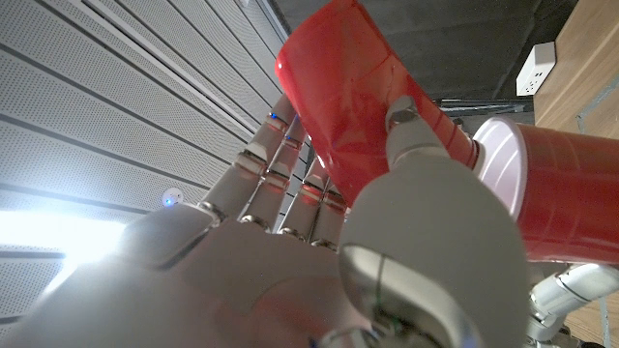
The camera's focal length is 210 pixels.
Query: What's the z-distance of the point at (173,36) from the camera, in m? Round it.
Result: Depth: 1.01m.
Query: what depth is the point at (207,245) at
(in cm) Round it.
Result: I'd say 6cm.
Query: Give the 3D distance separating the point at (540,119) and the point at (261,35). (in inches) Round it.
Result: About 55in, straight-line.
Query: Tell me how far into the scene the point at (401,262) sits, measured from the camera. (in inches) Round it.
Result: 2in from the camera.
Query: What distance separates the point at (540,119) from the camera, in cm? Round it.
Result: Around 69cm.
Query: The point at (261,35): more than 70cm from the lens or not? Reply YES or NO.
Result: YES
